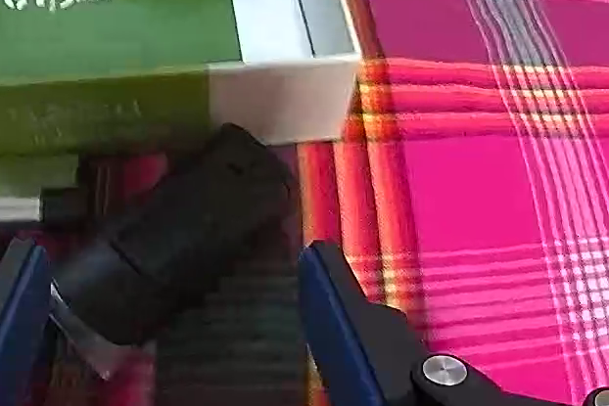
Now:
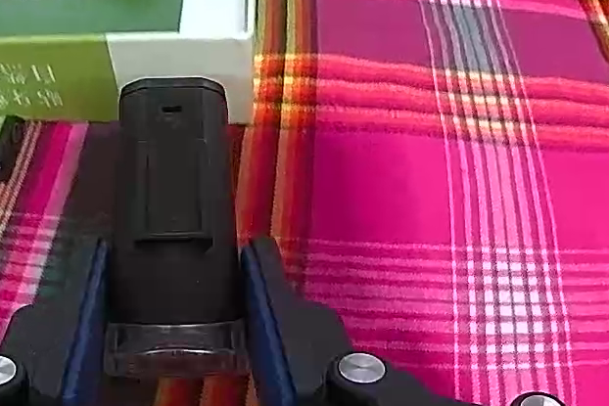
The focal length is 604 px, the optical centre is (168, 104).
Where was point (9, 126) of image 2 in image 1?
[86, 170]
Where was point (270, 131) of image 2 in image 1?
[359, 144]
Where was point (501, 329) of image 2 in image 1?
[595, 314]
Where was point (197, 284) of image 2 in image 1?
moved
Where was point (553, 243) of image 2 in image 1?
out of view
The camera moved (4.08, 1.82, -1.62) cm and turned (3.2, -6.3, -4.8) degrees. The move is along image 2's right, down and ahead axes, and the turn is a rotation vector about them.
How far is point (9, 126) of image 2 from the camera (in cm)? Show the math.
Match in image 1: (86, 170)
Lens distortion: small
Corrected for the turn = (86, 170) rotated by (-3.2, 6.3, 4.8) degrees = (146, 199)
Shift in x = 146 - 9 = 137 px
Pixels from centre = 146 - 168 = -22 px
Depth = (focal length · move right - pixels from centre · move ahead) / shift = (604 · 4.08 - (-22) · (-1.62)) / 137 = (2464.32 - 35.64) / 137 = 2428.68 / 137 = 17.7 cm
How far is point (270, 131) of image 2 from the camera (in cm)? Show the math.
Match in image 1: (359, 144)
Lens distortion: too large to triangulate
Depth by eye ≈ 17.4 cm
